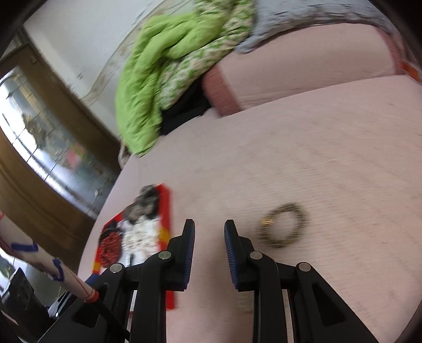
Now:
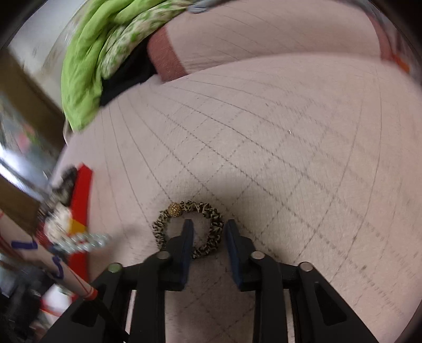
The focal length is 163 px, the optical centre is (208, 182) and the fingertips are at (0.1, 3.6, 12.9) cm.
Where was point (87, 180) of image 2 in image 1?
[167, 197]
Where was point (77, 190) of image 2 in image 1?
[162, 204]
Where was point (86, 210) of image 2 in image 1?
[168, 222]
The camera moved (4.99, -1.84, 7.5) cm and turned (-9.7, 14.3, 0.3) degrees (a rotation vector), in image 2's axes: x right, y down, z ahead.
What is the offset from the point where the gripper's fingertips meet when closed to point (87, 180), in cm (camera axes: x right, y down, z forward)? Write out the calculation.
Same point in image 1: (167, 197)
Lens distortion: too large to triangulate
Depth by eye ≈ 23.9 cm
Right of the camera ≈ -22.3 cm
Down from the camera ≈ -0.5 cm
Offset = (right, down, depth) − fingertips = (-22.3, -0.5, 23.9) − (0.1, 3.6, 12.9) = (-22.4, -4.1, 11.0) cm
Between the fingers? no
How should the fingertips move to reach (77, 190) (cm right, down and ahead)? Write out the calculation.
Same point in image 1: (162, 204)
Lens distortion: too large to triangulate
Depth by eye ≈ 20.1 cm
Right of the camera ≈ -21.4 cm
Down from the camera ≈ 1.2 cm
Offset = (right, down, depth) − fingertips = (-21.4, 1.2, 20.1) − (0.1, 3.6, 12.9) = (-21.5, -2.4, 7.2) cm
Between the fingers? no
